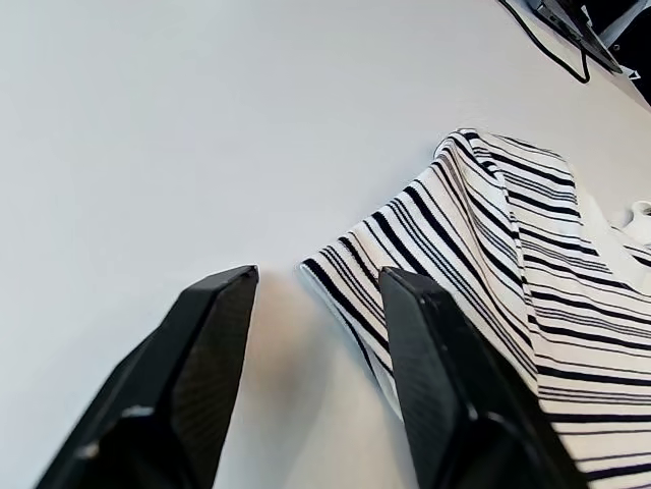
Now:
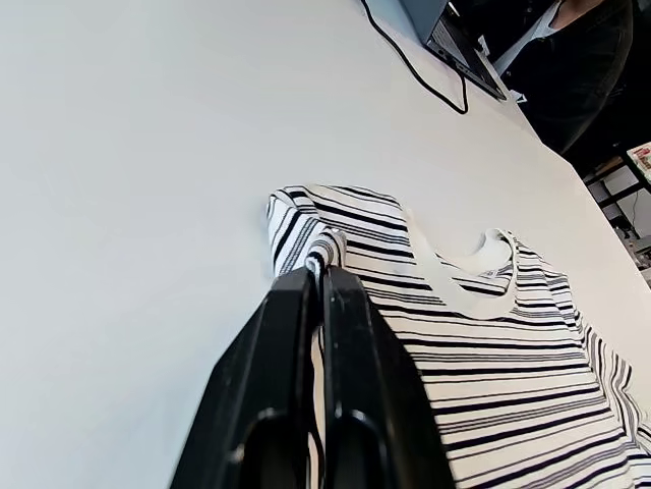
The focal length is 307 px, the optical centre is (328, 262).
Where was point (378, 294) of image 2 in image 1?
[547, 253]
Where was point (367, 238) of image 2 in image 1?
[532, 192]
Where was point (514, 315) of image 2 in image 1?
out of view
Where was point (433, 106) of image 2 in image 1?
[555, 72]
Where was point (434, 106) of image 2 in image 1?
[556, 73]
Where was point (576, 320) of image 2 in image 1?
out of view
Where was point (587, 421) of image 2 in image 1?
out of view
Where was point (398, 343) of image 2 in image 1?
on the gripper
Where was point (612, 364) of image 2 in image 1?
out of view
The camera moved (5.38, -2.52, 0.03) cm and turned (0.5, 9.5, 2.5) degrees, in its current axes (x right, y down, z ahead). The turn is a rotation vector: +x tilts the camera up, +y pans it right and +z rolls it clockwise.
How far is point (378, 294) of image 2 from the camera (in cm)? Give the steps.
Same point in image 1: (547, 253)
Lens distortion: small
Without the rotation = (547, 253) rotated by (-0.5, -9.5, -2.5) degrees = (477, 249)
Shift in x = 477 - 378 = 99 px
Pixels from centre = 477 - 328 = 149 px
Depth = (focal length × move right - pixels from centre × move ahead) / shift = (307 × 5.38 - 149 × 0.03) / 99 = (1651.66 - 4.47) / 99 = 1647.19 / 99 = 16.6 cm
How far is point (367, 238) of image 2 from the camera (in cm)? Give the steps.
Same point in image 1: (532, 192)
Lens distortion: small
Without the rotation = (532, 192) rotated by (-0.5, -9.5, -2.5) degrees = (462, 194)
Shift in x = 462 - 367 = 95 px
Pixels from centre = 462 - 328 = 134 px
Depth = (focal length × move right - pixels from centre × move ahead) / shift = (307 × 5.38 - 134 × 0.03) / 95 = (1651.66 - 4.02) / 95 = 1647.64 / 95 = 17.3 cm
